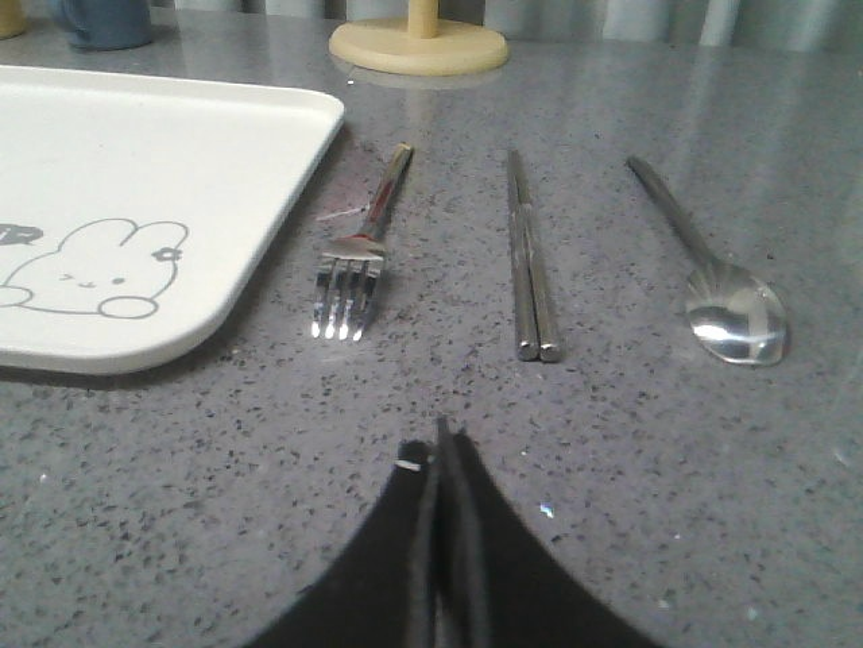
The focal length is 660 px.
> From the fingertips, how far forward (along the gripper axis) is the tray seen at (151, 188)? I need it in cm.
22
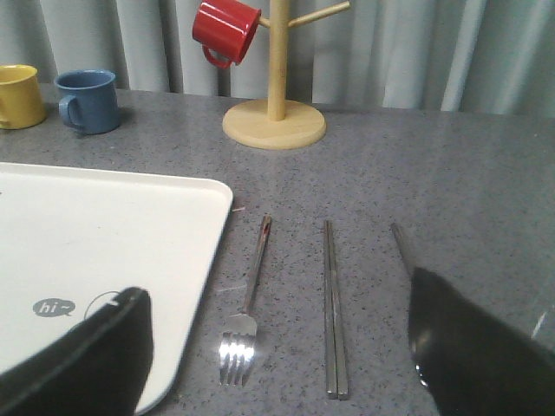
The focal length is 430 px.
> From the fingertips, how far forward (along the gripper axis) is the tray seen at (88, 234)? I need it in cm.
27
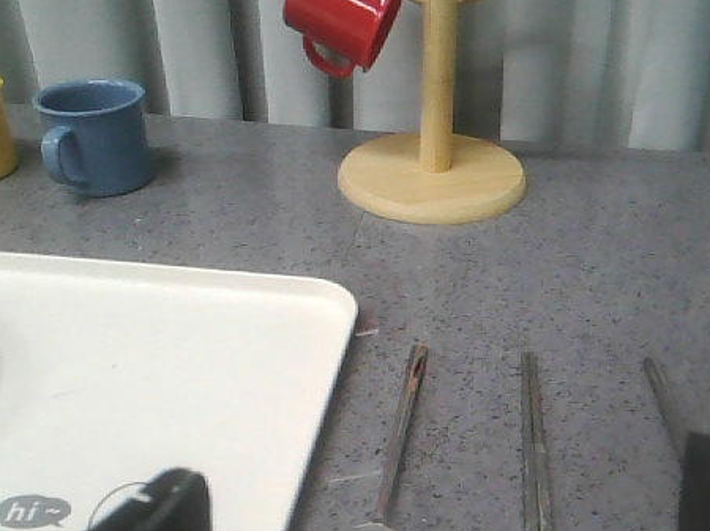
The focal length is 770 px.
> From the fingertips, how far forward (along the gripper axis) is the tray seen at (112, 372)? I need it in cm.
27
